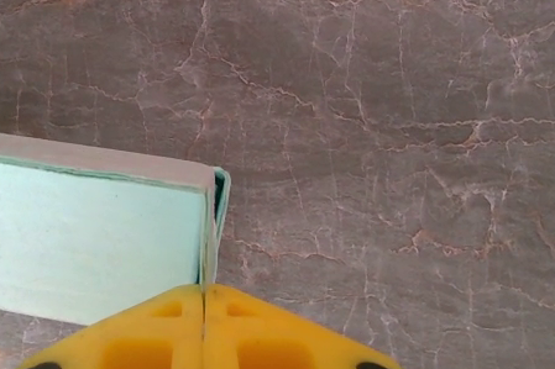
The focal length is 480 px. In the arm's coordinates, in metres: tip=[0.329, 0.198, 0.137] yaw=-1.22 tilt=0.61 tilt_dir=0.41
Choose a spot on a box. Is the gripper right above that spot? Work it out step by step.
Box: at (4, 217)
Going straight down, the gripper lands at: (219, 249)
Error right in the image ~ -0.046 m
Error up in the image ~ 0.017 m
Image right, in the arm's axes = (cos(yaw), sin(yaw)) = (cos(-1.22), sin(-1.22)) = (0.344, -0.939)
Image up, in the arm's axes = (-sin(yaw), cos(yaw)) = (0.939, 0.344)
Move = error right * image right + error up * image up = -0.046 * (0.344, -0.939) + 0.017 * (0.939, 0.344) = (0.000, 0.049) m
Target = tip + move = (0.329, 0.198) + (0.000, 0.049) = (0.329, 0.247) m
Length of the move = sqrt(0.000**2 + 0.049**2) = 0.049 m
Lined up (within 0.02 m)? 0.049 >= 0.02, so no
